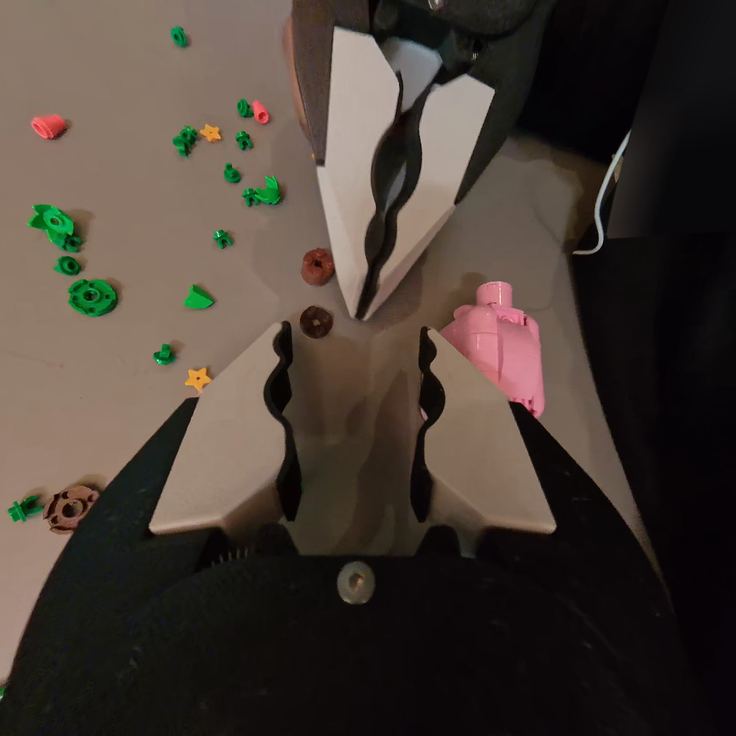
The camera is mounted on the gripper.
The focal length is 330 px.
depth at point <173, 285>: 5.8in
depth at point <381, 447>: 6.2in
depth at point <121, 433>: 5.0in
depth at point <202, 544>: 2.3in
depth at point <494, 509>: 2.6in
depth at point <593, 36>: 8.0in
